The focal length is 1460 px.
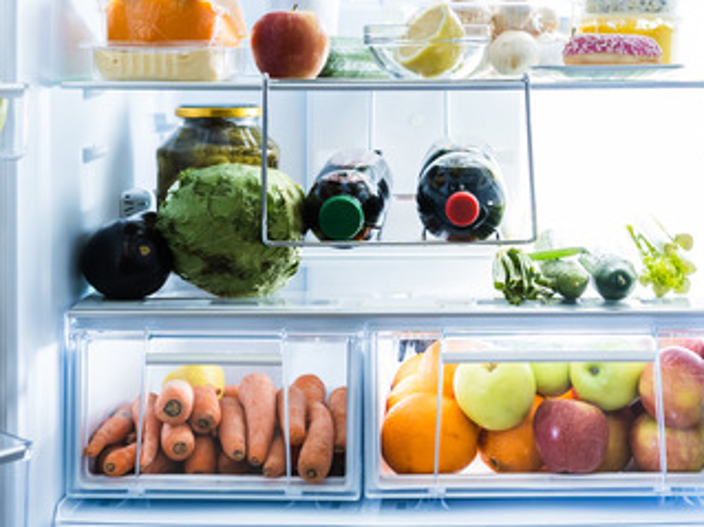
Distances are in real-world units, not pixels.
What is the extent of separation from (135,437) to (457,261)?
0.60 meters

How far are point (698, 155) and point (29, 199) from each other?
0.99 metres

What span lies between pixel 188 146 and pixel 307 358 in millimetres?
372

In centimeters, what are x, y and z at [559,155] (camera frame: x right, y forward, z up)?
(33, 231, 17)

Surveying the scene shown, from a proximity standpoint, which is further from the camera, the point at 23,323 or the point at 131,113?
the point at 131,113

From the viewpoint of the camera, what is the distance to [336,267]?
2.34 meters

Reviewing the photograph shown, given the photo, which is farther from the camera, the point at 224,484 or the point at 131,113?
the point at 131,113

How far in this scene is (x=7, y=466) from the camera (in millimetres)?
1594

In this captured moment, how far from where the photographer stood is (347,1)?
7.32 feet

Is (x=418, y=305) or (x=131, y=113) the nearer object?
(x=418, y=305)

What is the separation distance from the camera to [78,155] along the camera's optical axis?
210 cm

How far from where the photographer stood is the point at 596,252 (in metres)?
2.03

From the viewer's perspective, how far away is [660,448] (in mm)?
1934

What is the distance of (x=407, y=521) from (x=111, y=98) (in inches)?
31.8

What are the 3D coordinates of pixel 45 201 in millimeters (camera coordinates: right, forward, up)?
(-403, 1939, 81)

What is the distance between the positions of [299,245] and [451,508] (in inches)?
16.4

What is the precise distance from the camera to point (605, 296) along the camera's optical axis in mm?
1988

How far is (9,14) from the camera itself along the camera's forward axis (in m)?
1.79

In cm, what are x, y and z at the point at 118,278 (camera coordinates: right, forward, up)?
(-33, 205, -2)

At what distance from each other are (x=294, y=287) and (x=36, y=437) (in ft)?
1.87

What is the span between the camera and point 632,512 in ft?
6.42
